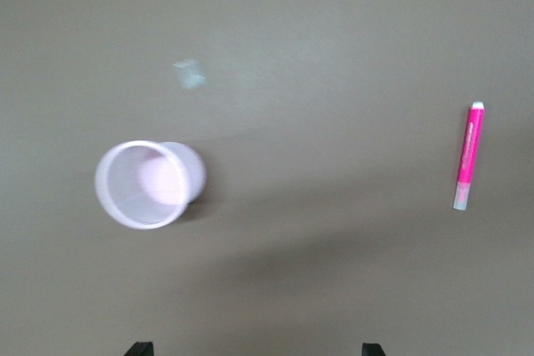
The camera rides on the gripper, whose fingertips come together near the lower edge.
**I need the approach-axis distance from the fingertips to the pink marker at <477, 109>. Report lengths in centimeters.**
Approximately 27.0 cm.

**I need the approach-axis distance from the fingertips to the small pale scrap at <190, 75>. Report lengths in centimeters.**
Approximately 26.0 cm.

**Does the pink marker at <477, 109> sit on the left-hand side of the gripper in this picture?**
No

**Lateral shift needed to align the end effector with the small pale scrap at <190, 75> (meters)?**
0.095 m left to line up with the small pale scrap at <190, 75>.

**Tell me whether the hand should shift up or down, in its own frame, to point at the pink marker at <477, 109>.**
For pointing at the pink marker at <477, 109>, the required vertical shift in the end effector's frame is up.

